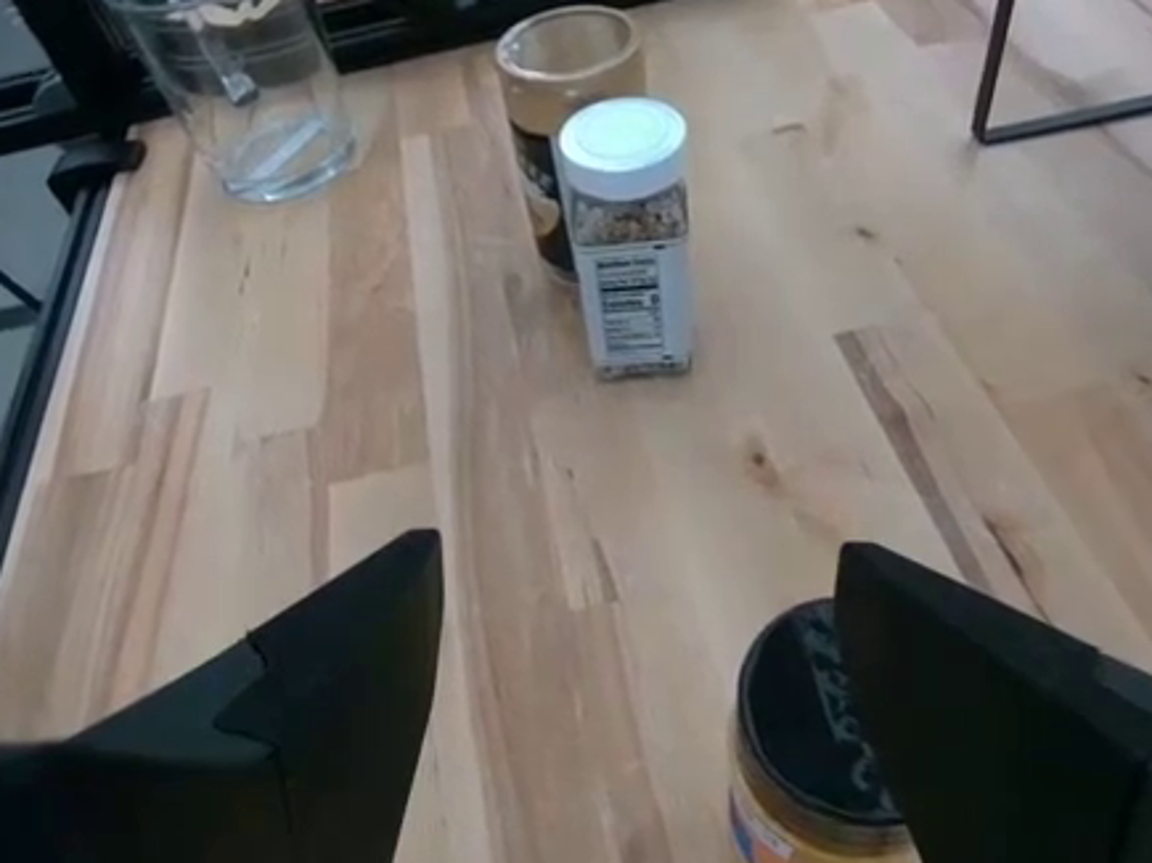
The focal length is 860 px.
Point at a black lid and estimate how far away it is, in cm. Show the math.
Pixel: (801, 726)
Edges: (772, 623), (835, 819)
Apparent size = sqrt((835 - 772)^2 + (819 - 623)^2) = 206 px
Physical size ≈ 3.8 cm
Depth = focal length * physical size / apparent size = 860 * 3.8 / 206 = 15.9 cm
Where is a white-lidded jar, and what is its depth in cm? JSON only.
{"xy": [623, 133], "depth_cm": 29.7}
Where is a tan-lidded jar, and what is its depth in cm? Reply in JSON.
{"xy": [570, 54], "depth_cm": 34.9}
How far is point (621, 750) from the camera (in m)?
0.27
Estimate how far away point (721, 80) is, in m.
0.51
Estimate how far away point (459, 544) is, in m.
0.33
